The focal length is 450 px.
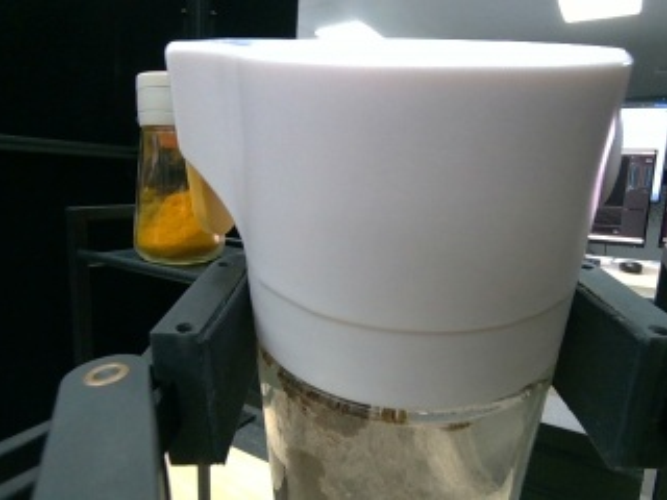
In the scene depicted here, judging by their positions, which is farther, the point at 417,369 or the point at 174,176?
the point at 174,176

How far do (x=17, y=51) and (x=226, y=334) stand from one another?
1.263 m

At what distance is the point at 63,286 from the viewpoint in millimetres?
1174

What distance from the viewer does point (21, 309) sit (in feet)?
3.580

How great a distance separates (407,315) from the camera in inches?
2.37

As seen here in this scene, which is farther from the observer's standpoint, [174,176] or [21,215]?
[21,215]

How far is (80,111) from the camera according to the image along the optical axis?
3.873ft

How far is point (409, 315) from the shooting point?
0.060 m

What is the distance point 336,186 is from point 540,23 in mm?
4837

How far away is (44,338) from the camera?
1.143m

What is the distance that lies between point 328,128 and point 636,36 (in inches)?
193.43

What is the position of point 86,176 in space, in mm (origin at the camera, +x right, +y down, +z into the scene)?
(-644, -194, 1212)

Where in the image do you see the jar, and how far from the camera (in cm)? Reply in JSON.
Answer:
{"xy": [405, 240], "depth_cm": 5.6}

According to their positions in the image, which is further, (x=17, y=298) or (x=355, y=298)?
(x=17, y=298)

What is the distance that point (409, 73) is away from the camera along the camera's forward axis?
47mm

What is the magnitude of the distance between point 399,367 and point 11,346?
128.3 centimetres

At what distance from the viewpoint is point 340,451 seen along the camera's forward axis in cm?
7.2

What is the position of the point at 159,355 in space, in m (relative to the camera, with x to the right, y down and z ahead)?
(-0.027, 0.016, 0.071)
